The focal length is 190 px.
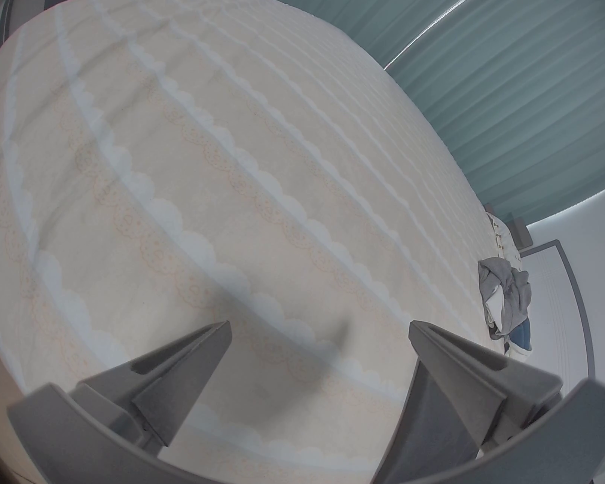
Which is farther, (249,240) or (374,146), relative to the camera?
(374,146)

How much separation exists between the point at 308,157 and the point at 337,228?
8.1cm

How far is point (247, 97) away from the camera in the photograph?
0.567ft

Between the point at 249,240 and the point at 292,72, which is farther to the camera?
the point at 292,72

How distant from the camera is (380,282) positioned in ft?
0.607

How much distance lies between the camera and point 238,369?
0.331 ft

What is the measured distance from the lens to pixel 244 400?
9.5 cm

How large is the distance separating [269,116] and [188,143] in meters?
0.094

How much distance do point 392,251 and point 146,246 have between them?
227 mm

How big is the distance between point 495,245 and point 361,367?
1.248 metres

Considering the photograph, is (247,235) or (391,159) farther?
(391,159)

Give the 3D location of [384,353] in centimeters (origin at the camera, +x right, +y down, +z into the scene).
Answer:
(7.5, 10.6, 15.9)

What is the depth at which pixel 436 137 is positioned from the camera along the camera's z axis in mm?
765

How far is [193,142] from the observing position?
0.130 m

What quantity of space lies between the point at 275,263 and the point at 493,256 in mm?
1015

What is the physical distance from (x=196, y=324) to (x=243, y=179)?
105mm

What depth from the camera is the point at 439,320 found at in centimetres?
22.5

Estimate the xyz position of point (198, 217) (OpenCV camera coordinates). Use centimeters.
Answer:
(-6.8, -1.5, 11.8)

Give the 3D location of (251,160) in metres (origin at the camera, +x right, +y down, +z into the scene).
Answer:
(-0.043, -0.068, 0.152)

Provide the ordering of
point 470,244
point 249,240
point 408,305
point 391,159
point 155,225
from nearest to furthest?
point 155,225 → point 249,240 → point 408,305 → point 391,159 → point 470,244

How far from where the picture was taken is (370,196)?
224 millimetres

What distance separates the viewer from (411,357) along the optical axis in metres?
0.175

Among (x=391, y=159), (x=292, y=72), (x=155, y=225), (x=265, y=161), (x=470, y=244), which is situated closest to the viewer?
(x=155, y=225)
